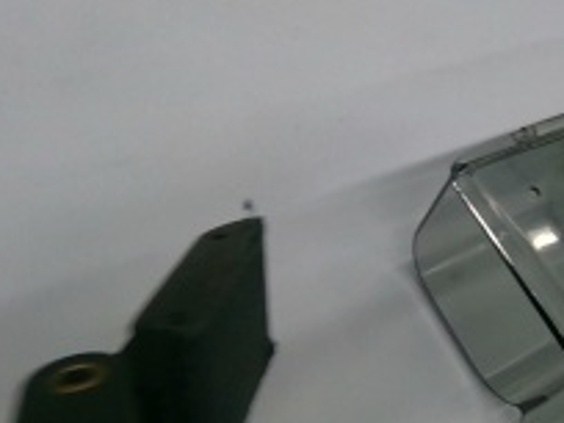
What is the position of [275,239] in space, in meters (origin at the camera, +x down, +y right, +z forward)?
(0.009, -0.001, 0.194)

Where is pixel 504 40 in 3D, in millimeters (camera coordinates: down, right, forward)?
(-78, 101, 260)

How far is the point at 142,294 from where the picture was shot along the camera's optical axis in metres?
0.18

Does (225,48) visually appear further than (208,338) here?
Yes

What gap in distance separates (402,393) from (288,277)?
0.05 metres

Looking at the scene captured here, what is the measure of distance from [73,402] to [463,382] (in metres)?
0.14

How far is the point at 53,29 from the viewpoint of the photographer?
22.2 centimetres

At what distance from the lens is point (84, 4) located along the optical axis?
0.23 meters

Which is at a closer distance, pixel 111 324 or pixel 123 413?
pixel 123 413

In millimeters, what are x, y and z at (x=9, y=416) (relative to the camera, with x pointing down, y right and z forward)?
(51, -66, 158)

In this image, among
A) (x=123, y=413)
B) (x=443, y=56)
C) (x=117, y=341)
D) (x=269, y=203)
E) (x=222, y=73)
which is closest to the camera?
(x=123, y=413)

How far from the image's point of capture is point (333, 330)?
18.0 cm

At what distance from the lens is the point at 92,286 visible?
0.584 feet

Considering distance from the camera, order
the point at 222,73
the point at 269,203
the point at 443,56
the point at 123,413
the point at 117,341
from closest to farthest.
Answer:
the point at 123,413
the point at 117,341
the point at 269,203
the point at 222,73
the point at 443,56

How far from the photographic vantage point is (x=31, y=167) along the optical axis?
0.637 feet

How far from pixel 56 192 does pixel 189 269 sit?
119 millimetres

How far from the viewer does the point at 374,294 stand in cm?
18.8

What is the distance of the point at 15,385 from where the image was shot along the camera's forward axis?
16.2cm

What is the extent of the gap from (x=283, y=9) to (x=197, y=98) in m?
0.06

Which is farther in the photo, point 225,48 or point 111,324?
point 225,48

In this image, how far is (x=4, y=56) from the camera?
0.21 m

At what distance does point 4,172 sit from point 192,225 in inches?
2.21

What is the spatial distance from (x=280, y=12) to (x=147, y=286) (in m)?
0.13
